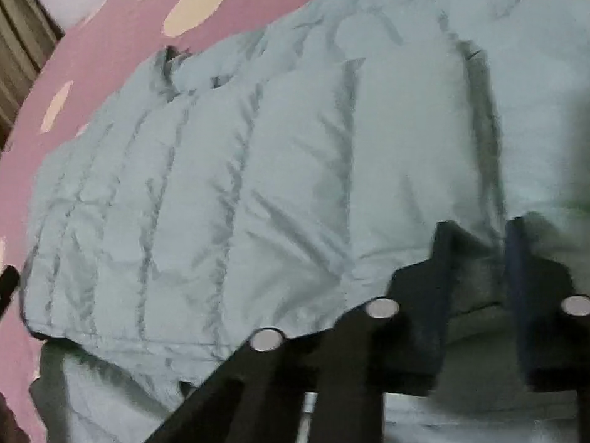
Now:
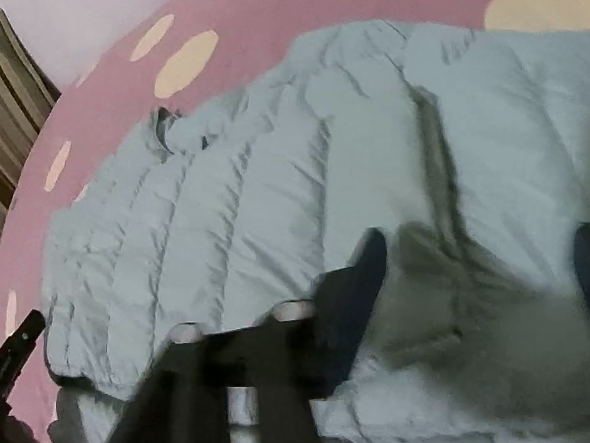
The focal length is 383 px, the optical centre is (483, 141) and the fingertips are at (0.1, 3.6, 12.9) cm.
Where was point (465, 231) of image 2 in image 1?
[511, 201]
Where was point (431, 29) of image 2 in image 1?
out of view
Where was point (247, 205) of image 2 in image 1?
[259, 156]
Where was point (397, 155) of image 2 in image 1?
[437, 112]
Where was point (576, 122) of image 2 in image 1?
out of view
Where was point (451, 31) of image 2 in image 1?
out of view
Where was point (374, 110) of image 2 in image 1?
[412, 59]
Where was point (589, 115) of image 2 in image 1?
out of view
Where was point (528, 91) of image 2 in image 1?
[582, 55]
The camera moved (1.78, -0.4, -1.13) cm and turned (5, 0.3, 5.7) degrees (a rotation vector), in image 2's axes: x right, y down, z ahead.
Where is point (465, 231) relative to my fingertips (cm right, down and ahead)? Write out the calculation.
In image 1: (511, 201)
Lens distortion: small
With the camera's turn undone = (511, 201) rotated by (-5, -0.3, -5.7) degrees = (517, 233)
Disparity in x = 517 - 465 = 52 px
Pixels from centre = 517 - 483 = 34 px
Depth = (focal length * move right - pixels from centre * move ahead) / disparity = (383 * 1.78 - 34 * (-1.13)) / 52 = (681.74 - (-38.42)) / 52 = 720.16 / 52 = 13.8 cm
Right of the camera = (x - centre x) * depth / focal length = (465 - 483) * 13.8 / 383 = -0.6 cm
Down from the camera = (y - centre y) * depth / focal length = (231 - 141) * 13.8 / 383 = 3.2 cm
From the fingertips = (right, down, depth) - fingertips = (-0.6, 3.2, 13.8) - (0.1, 3.6, 12.9) = (-0.7, -0.4, 0.9) cm
If I closed now, would that point be between the fingertips? maybe
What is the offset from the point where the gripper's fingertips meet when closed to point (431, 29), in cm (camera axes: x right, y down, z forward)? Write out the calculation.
In image 1: out of view, so can't triangulate
Depth: about 21.0 cm
Right of the camera: about -3.0 cm
Down from the camera: about -6.3 cm
From the fingertips = (right, down, depth) - fingertips = (-3.0, -6.3, 21.0) - (0.1, 3.6, 12.9) = (-3.1, -9.9, 8.1) cm
If I closed now, would that point be between the fingertips? no
